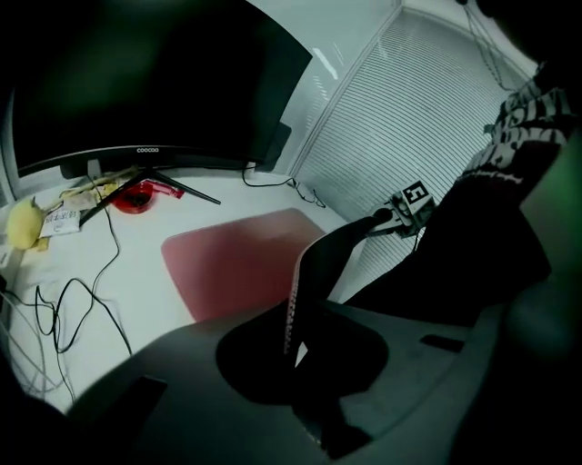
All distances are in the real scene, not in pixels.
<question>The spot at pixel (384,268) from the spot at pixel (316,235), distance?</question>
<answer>roughly 0.581 metres</answer>
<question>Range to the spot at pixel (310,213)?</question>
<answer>roughly 0.563 metres</answer>
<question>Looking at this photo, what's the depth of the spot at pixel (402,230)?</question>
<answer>roughly 0.308 metres</answer>
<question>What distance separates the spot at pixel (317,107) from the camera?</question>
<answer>roughly 0.590 metres</answer>
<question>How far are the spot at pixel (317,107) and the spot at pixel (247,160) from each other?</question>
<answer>roughly 0.587 metres</answer>
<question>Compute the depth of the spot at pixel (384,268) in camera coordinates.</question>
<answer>roughly 0.726 metres</answer>
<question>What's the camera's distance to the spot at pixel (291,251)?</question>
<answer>roughly 0.336 metres</answer>
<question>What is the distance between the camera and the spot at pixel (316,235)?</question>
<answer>roughly 0.453 metres</answer>
